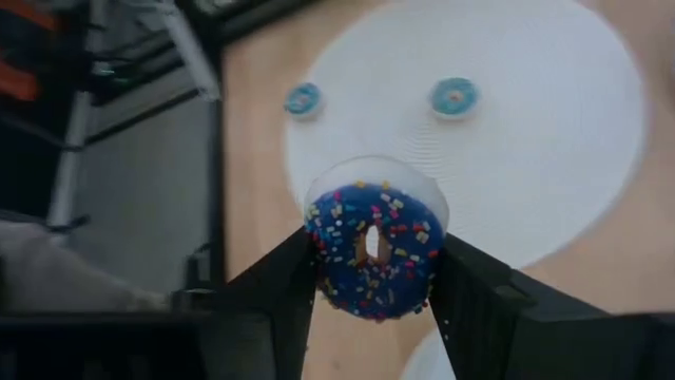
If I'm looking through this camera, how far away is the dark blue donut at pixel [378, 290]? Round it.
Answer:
10 cm.
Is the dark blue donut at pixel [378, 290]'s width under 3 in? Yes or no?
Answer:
Yes.
